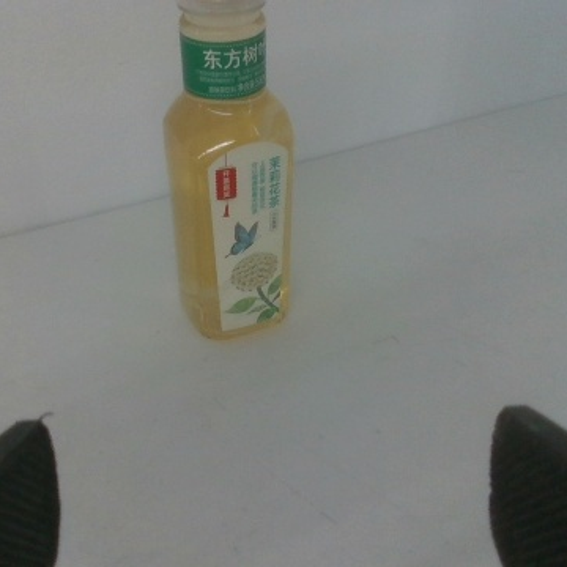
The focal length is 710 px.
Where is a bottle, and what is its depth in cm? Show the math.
Location: (227, 126)
Opposite edges: (167, 169), (292, 169)
Size in pixels = 292 - 167 = 125 px
Physical size ≈ 6.4 cm
Depth = focal length · physical size / size in pixels = 710 · 6.4 / 125 = 36.4 cm
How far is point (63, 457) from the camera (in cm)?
36.6
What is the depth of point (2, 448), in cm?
10.4
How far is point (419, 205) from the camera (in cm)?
54.9
